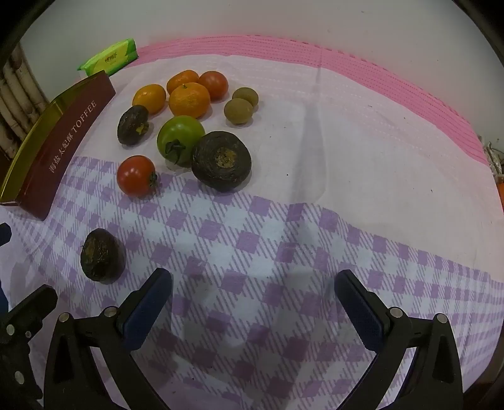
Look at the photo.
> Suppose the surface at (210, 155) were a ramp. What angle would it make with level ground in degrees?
24
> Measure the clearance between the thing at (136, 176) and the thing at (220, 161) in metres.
0.030
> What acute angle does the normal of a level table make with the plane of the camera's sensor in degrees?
64
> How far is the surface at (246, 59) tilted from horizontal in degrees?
0
